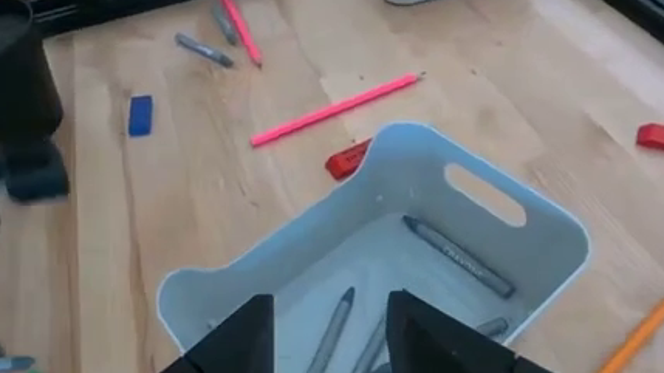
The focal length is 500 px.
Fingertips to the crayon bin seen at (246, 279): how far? 20.1cm from the fingertips.
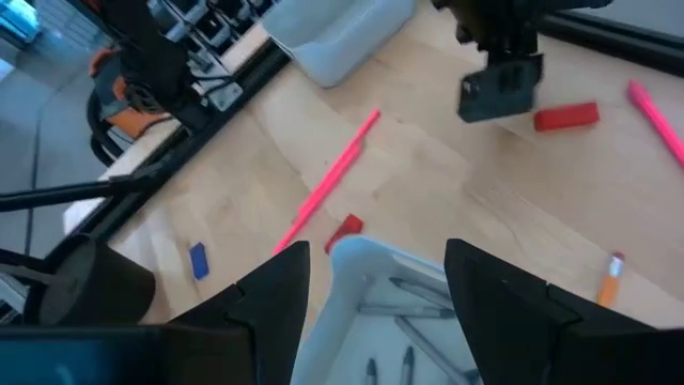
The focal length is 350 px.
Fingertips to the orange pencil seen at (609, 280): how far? 22.8cm from the fingertips.
